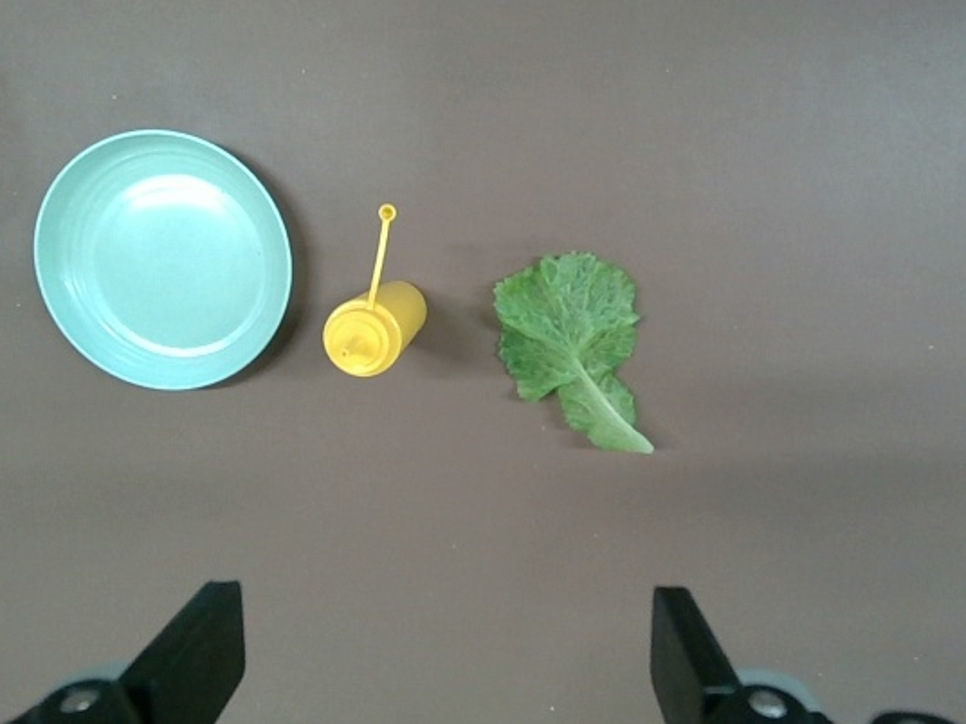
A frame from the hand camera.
Question: If a person has spotted the green lettuce leaf, is looking leftward in the picture the right advice for finding the yellow squeeze bottle at (373, 328)?
Answer: Yes.

Question: If a person looks straight into the lens, is the green lettuce leaf on their left side relative to the yellow squeeze bottle at (373, 328)?
Answer: Yes.

